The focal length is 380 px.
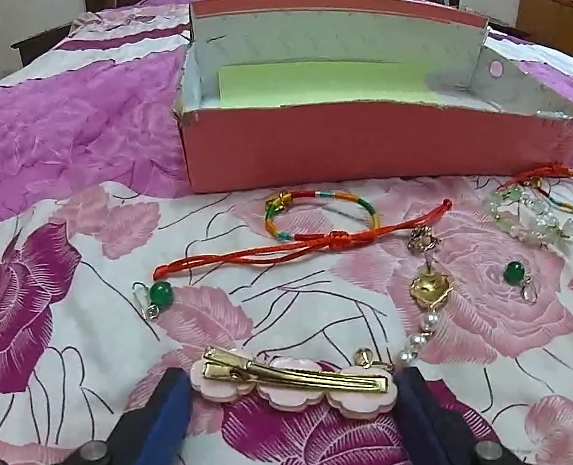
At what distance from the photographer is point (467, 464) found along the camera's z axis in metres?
0.062

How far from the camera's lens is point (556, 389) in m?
0.103

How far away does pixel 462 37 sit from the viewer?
29.8cm

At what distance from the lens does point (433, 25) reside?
0.290 metres

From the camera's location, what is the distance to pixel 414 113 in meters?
0.176

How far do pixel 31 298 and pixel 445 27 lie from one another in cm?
37.1

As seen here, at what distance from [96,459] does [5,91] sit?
61.9cm

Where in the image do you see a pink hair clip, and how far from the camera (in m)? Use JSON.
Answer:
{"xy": [295, 382], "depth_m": 0.104}

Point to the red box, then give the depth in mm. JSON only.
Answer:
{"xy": [379, 144], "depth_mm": 188}

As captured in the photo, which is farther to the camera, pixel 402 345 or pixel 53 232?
pixel 53 232

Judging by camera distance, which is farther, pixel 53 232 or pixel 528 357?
pixel 53 232

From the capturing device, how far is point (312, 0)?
26.9 cm

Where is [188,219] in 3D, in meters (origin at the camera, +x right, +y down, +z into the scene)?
(-0.047, -0.007, 0.178)

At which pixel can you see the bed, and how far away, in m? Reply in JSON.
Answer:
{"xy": [569, 431], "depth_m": 0.088}

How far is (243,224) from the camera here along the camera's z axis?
17.4 centimetres

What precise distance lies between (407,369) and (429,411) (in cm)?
2.3

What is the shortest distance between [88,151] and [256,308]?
0.661 feet

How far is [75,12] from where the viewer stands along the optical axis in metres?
1.549

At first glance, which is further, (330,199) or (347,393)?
(330,199)

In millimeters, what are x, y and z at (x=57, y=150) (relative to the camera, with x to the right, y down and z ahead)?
(-178, -70, 252)
